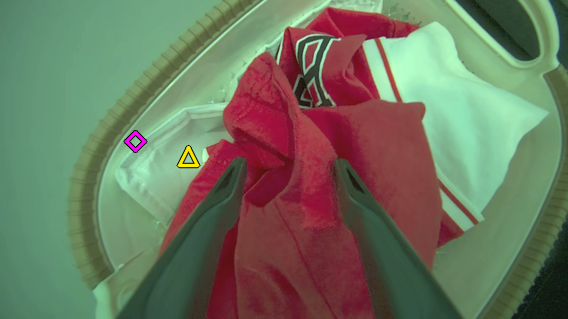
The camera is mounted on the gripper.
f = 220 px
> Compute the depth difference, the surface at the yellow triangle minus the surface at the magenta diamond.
0.027 m
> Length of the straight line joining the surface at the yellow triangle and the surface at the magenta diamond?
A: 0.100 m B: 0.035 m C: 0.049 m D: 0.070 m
B
